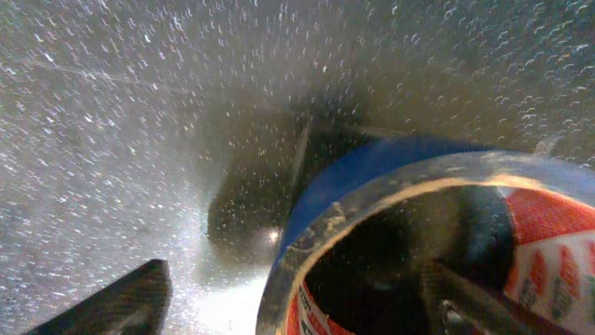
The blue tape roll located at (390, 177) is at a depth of 0.06 m.
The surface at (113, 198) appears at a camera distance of 0.12 m.
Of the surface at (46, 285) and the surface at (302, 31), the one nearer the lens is the surface at (302, 31).
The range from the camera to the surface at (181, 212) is 0.12 m.
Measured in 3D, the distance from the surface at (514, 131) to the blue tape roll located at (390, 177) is 0.07 m.
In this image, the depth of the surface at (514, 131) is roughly 0.10 m.
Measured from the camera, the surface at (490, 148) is 0.10 m away.
